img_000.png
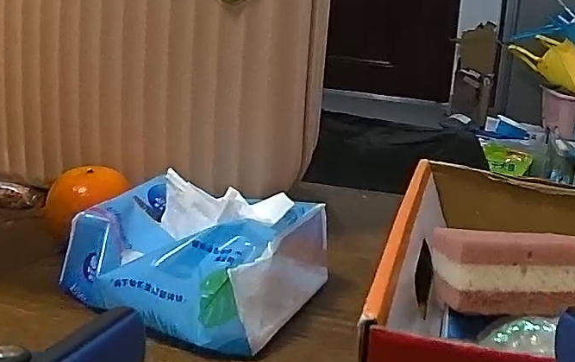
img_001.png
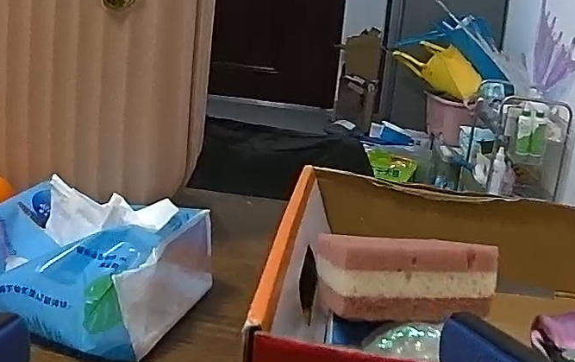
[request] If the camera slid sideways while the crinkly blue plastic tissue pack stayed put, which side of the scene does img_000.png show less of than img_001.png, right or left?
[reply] Right
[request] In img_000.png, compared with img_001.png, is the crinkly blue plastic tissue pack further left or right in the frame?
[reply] Right
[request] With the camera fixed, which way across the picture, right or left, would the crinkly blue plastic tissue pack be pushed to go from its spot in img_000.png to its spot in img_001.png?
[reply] Left
